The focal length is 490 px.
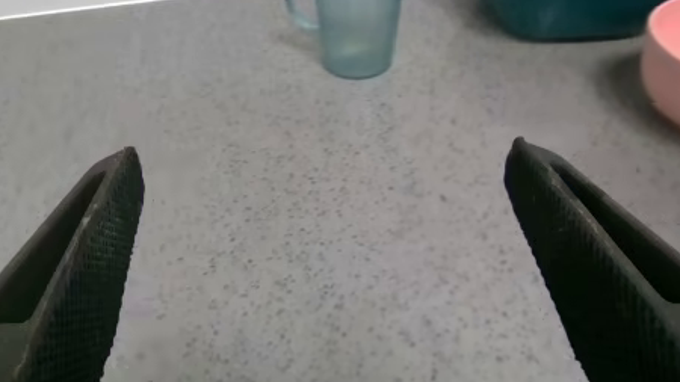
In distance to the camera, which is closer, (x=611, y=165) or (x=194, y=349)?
(x=194, y=349)

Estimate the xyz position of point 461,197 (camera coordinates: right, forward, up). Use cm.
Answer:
(8.9, 37.3, -0.4)

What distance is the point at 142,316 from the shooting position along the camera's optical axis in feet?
0.99

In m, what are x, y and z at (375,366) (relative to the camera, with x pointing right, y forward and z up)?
(0.019, 0.283, -0.099)

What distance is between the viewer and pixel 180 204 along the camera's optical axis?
0.37 meters

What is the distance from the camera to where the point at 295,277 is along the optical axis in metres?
0.32

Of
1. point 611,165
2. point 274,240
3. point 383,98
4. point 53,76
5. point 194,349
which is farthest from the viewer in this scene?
point 53,76

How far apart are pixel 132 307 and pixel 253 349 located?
0.286 ft

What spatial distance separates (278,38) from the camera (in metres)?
0.54

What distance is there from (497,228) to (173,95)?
0.32 metres

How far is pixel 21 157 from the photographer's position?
0.41 metres

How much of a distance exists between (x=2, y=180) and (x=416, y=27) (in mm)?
441

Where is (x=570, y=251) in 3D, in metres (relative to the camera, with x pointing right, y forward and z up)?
(0.045, 0.101, -0.012)

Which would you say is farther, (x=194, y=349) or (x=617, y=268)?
(x=194, y=349)

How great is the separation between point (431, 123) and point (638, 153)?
15.8 cm

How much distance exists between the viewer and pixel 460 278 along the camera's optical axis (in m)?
0.32

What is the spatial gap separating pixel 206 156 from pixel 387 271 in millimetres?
185

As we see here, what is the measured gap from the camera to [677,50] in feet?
1.40

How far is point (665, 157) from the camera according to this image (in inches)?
15.68

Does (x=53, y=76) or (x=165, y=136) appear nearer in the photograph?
(x=165, y=136)

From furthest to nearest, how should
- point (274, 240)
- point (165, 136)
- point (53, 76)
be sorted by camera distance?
point (53, 76)
point (165, 136)
point (274, 240)

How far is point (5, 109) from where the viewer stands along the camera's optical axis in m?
0.46

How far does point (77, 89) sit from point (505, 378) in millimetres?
465
